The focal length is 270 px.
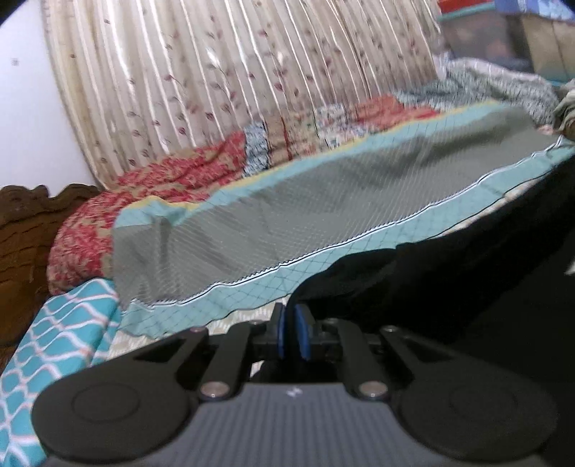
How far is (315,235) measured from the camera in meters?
0.50

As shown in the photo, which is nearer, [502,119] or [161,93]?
[502,119]

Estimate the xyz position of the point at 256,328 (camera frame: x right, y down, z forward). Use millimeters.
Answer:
(-15, 33, 103)

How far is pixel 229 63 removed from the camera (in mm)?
941

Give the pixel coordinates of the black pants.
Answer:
(449, 280)

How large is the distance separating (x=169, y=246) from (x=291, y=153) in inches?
16.95

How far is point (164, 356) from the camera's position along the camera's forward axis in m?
0.08

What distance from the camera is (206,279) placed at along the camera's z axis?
0.50 meters

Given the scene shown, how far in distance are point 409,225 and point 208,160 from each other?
2.432 feet

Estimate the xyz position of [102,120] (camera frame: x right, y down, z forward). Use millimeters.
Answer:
(-947, -626, 961)

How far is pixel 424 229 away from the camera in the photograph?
0.40m

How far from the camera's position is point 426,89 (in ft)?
2.94

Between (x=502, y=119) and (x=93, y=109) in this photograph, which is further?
(x=93, y=109)

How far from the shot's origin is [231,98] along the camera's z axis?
3.332 ft

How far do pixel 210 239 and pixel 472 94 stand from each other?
3.341ft

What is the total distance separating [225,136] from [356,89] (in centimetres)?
64.3

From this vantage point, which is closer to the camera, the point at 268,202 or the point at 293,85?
the point at 268,202

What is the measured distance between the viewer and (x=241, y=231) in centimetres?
55.7

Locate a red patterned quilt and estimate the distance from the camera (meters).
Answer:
[173, 180], 0.828 meters
